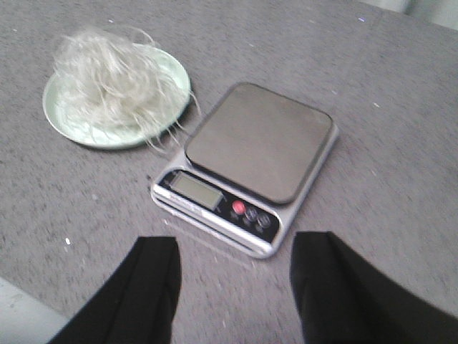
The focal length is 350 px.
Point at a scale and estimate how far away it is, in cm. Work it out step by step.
Location: (239, 180)
Edge pixels: (194, 134), (305, 194)
Apparent size = sqrt((305 - 194)^2 + (194 - 134)^2) = 126 px
Real size ≈ 14.0 cm
Distance from the camera = focal length * real size / apparent size = 350 * 14.0 / 126 = 38.9 cm
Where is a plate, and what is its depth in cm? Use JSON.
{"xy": [89, 135], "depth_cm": 42.4}
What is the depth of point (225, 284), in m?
0.34
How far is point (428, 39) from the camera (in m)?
0.57
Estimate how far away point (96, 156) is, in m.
0.42
